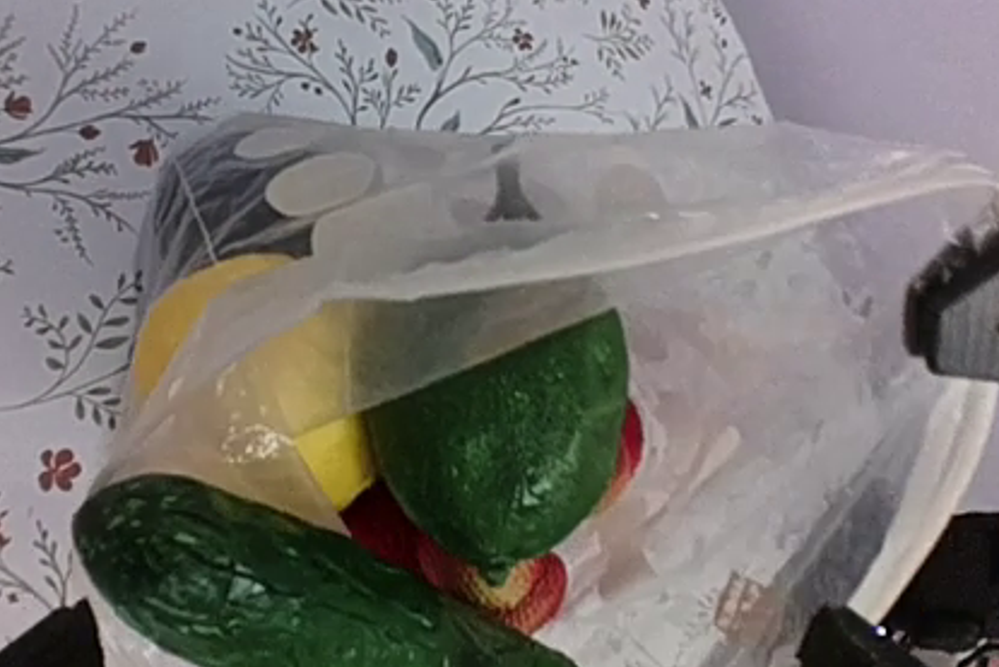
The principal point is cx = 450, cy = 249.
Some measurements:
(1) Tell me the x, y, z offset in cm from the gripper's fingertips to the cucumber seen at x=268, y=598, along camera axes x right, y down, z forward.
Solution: (-3.1, 0.7, 3.3)
